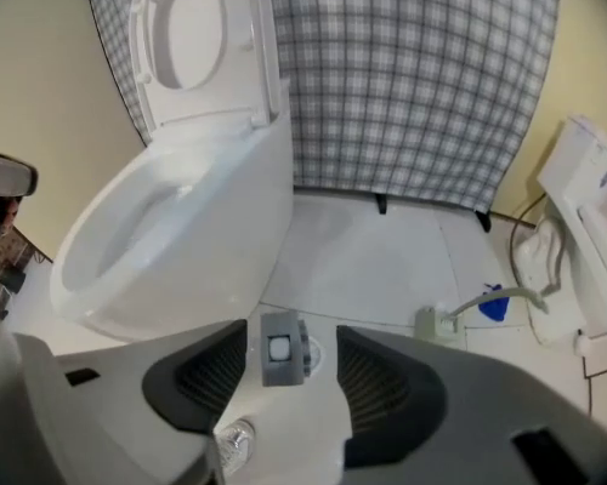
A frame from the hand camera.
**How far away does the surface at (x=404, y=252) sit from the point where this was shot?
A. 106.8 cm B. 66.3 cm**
B.

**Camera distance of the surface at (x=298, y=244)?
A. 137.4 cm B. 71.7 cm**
B.

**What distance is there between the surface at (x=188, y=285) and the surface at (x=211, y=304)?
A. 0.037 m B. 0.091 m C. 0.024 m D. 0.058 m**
B.

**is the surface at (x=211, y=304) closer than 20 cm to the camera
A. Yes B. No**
B.

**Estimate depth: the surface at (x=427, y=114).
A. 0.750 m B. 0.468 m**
B.

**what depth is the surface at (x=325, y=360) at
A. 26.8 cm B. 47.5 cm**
B.

